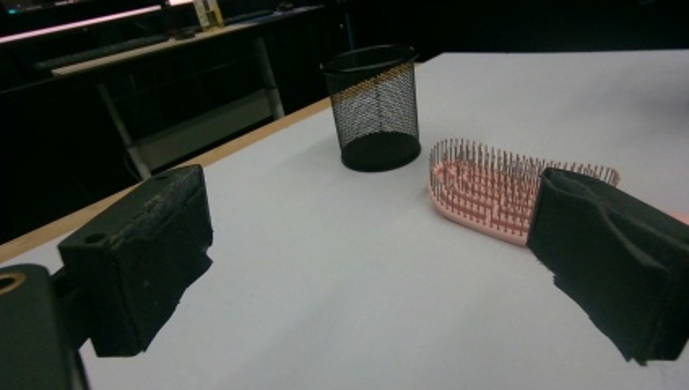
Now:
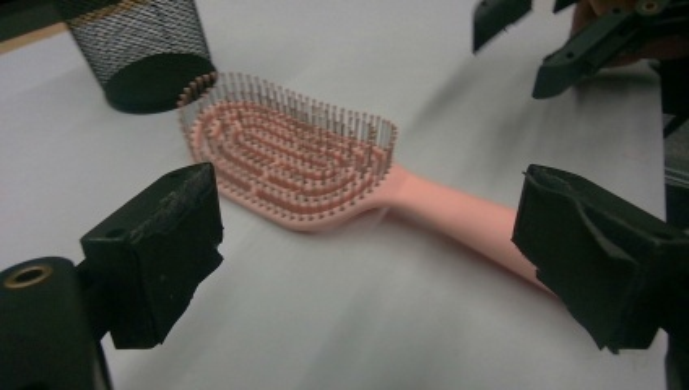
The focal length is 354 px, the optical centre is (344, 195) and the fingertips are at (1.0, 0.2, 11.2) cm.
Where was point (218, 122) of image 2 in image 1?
[447, 173]
